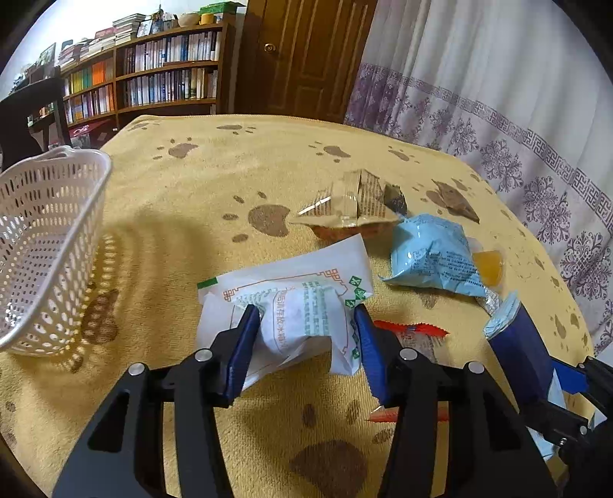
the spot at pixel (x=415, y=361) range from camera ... 72 mm
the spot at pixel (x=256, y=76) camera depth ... 1256 mm
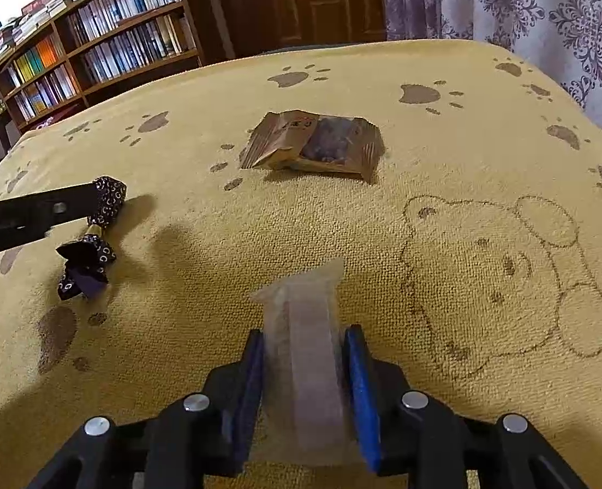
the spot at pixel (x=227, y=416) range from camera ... 72 mm
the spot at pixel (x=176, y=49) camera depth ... 1337 mm
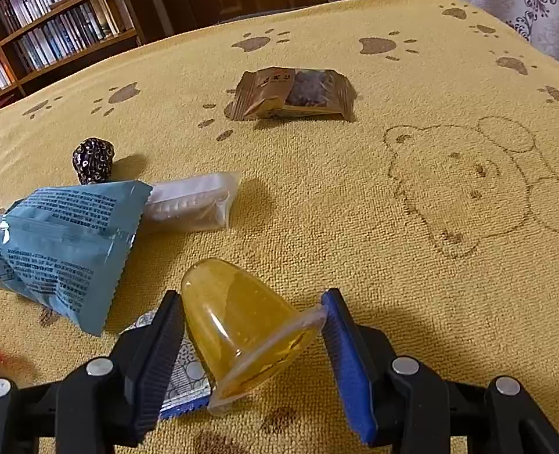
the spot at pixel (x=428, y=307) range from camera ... 131 mm
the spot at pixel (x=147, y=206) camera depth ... 177 mm
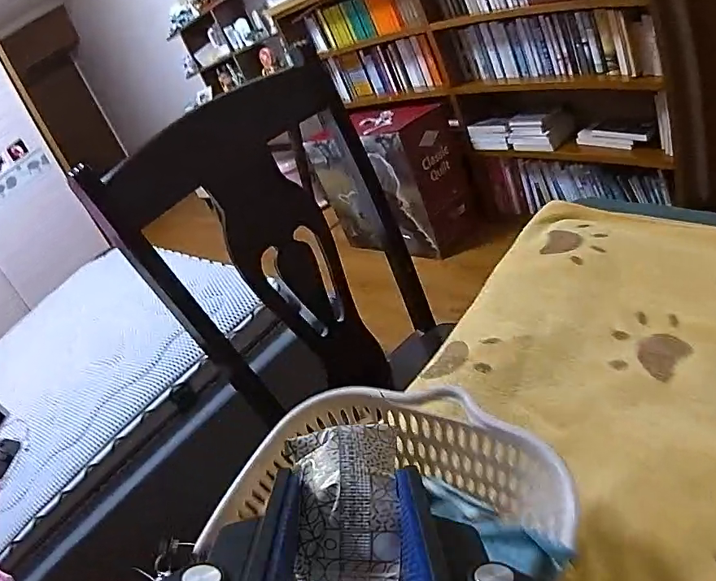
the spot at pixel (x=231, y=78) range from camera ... 2808 mm
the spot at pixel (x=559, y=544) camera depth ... 164 mm
